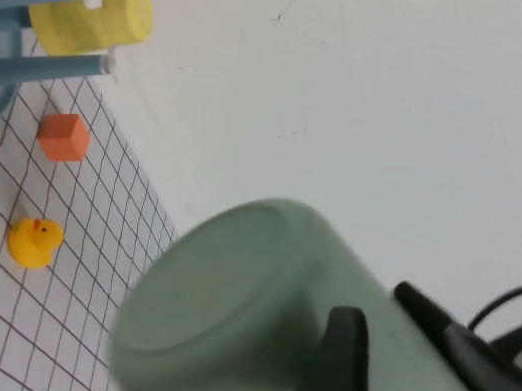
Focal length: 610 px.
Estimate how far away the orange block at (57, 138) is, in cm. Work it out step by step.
Real size ≈ 5.2 cm
Opposite edges: (38, 138), (89, 138)
Size in the image = 89 - 38 = 51 px
Distance from the camera = focal length · real size / size in the image = 610 · 5.2 / 51 = 62.2 cm
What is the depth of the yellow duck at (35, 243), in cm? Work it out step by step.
Real size ≈ 4.5 cm
Opposite edges: (35, 219), (35, 267)
Size in the image = 267 - 219 = 48 px
Distance from the camera = focal length · real size / size in the image = 610 · 4.5 / 48 = 57.2 cm
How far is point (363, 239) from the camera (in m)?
0.99
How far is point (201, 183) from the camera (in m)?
0.91
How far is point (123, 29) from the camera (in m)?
0.54
